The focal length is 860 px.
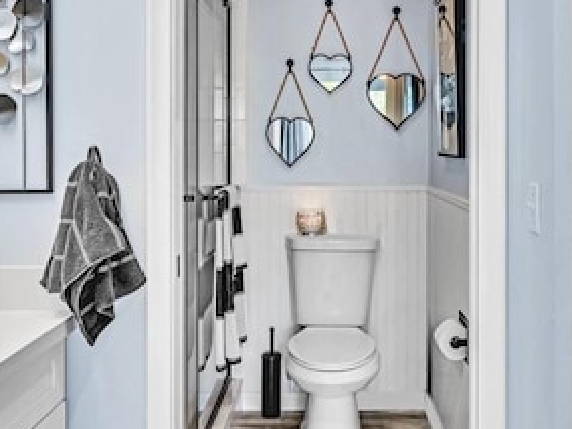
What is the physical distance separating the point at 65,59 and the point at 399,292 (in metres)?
2.43

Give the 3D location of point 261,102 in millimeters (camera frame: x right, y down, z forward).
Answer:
(-114, -544, 4134)

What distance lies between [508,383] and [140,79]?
3.93ft

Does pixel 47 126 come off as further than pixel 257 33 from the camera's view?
No

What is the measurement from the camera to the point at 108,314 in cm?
200

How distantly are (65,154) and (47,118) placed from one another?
10cm

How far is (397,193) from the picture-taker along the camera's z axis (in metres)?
4.11

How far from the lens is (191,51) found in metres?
3.04

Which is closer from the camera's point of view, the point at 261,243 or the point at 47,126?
the point at 47,126

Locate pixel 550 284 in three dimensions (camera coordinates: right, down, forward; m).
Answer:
(0.60, 0.16, 1.92)

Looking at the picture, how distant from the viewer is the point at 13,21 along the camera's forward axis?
214cm

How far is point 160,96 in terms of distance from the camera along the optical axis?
6.95ft

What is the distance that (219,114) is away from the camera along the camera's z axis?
3.79 meters

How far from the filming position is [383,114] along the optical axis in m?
4.11

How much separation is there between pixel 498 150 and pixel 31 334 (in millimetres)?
1180

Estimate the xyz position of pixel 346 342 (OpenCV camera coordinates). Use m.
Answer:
(0.26, 0.54, 3.65)

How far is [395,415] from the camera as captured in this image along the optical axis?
13.5 ft

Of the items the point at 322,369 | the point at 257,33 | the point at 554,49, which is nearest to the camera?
the point at 554,49

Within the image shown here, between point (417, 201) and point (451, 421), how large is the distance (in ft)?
3.74

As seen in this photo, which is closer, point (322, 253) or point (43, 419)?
point (43, 419)

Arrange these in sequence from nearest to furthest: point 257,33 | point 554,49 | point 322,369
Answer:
point 554,49 → point 322,369 → point 257,33

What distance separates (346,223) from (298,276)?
1.25 feet

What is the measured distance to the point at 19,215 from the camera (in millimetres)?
2179
